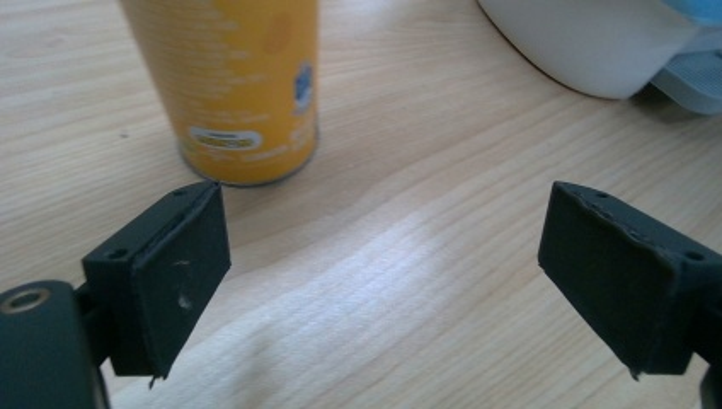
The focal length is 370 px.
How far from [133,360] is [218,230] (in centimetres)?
3.5

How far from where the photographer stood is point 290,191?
0.171m

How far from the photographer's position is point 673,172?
8.01 inches

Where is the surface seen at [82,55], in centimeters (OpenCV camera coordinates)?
(-15.8, -8.5, 20.8)

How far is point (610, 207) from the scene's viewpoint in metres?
0.081

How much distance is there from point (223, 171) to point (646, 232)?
0.148 m

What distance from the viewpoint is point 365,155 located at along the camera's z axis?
0.616ft

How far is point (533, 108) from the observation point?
223 millimetres

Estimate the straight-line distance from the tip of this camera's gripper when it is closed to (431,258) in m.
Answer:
0.056

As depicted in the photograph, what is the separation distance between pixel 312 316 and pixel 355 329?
0.67 inches

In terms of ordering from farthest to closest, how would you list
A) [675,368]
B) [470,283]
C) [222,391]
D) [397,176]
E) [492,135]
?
[492,135] > [397,176] > [470,283] > [222,391] > [675,368]

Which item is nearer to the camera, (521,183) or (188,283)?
(188,283)

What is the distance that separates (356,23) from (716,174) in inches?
9.24

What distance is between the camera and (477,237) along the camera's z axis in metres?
0.167

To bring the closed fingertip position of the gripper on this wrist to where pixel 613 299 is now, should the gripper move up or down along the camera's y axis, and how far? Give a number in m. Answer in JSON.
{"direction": "down", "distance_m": 0.017}

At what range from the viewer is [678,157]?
0.211 meters

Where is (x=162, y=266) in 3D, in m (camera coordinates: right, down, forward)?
(-0.038, 0.012, 0.070)

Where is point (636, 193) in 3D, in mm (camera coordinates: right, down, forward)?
(144, -6, 192)

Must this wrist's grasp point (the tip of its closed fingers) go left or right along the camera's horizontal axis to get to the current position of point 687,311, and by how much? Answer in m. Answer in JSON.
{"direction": "right", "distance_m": 0.046}

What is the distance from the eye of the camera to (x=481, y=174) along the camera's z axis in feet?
0.619

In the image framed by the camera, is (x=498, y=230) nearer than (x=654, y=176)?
Yes

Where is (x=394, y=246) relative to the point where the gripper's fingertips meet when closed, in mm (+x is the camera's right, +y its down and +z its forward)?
(5, 16, 49)

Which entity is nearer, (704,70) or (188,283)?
(188,283)

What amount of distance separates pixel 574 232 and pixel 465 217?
0.086m

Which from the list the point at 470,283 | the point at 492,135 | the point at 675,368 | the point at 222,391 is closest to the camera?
the point at 675,368

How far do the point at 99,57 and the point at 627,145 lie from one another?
308mm

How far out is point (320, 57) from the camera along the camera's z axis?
0.230m
